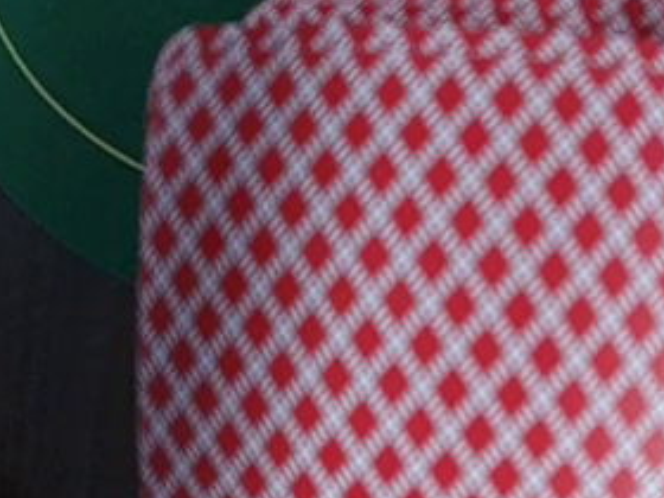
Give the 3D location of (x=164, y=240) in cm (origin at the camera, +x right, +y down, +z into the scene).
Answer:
(-1.2, -0.1, 5.7)

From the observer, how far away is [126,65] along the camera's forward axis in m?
0.271

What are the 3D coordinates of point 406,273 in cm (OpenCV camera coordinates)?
(0.5, 0.2, 5.0)

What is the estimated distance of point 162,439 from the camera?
0.057 metres

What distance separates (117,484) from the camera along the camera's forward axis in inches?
10.40

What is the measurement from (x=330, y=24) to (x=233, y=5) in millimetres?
217

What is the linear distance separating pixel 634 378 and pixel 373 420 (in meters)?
0.017

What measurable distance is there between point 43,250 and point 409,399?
0.834ft

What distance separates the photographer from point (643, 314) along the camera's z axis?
4.7 centimetres

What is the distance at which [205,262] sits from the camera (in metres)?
0.055

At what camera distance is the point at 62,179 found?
0.276m

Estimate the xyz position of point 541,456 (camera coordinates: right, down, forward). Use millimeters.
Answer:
(13, 13, 48)

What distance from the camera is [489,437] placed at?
0.161ft

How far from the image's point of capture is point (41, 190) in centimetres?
27.9

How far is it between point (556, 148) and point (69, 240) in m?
0.248

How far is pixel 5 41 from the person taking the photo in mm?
291

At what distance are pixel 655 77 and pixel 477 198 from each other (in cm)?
1.4
